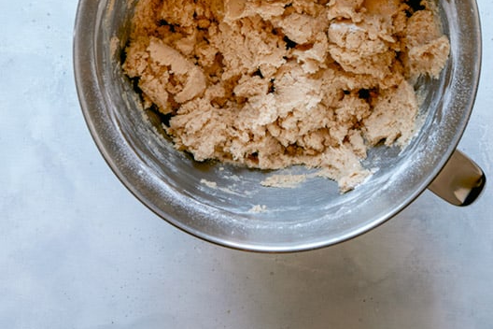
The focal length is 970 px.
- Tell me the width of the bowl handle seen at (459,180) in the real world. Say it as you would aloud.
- Three centimetres
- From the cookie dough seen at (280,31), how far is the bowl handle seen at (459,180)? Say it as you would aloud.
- Fourteen centimetres
